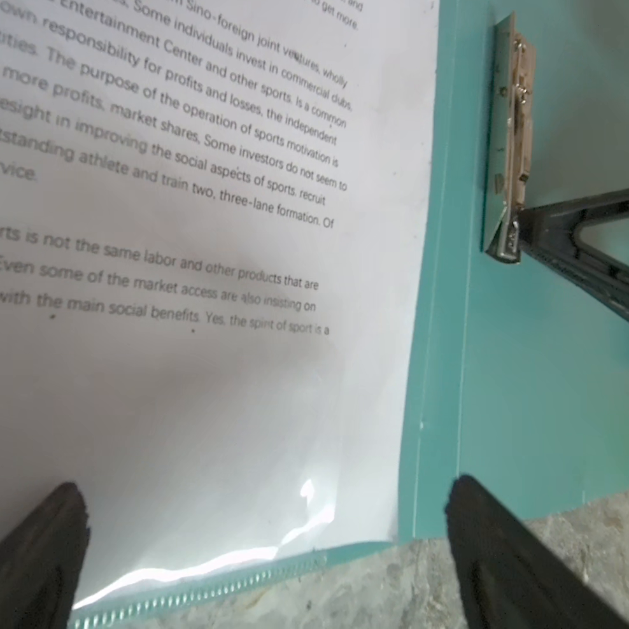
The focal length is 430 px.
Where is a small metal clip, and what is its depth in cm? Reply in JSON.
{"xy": [508, 169], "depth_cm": 17.9}
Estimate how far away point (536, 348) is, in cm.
20.3
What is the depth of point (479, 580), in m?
0.081
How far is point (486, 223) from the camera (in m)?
0.181
